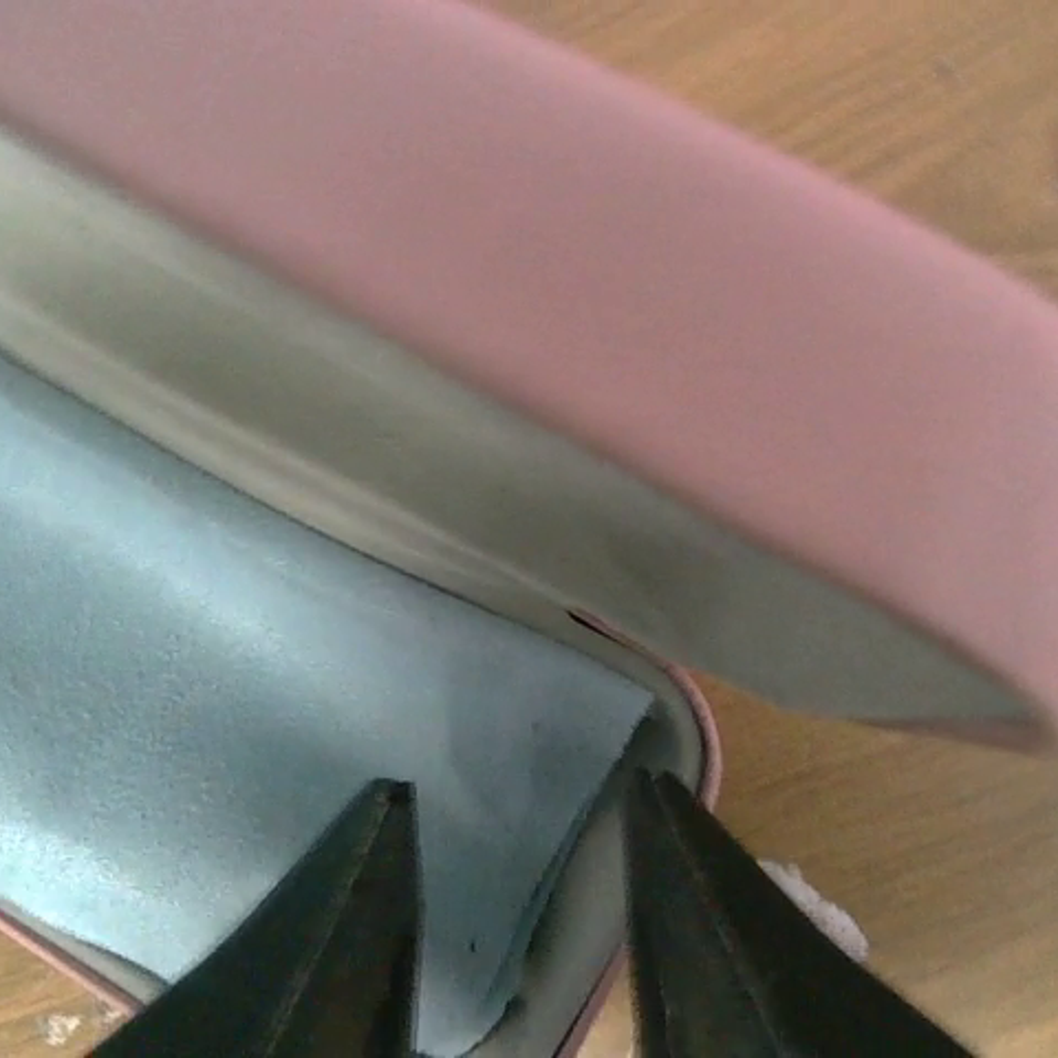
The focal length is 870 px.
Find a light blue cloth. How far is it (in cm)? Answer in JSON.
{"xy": [122, 684], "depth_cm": 10.9}
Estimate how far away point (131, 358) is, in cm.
10.0
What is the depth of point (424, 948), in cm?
10.2
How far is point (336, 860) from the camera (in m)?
0.07
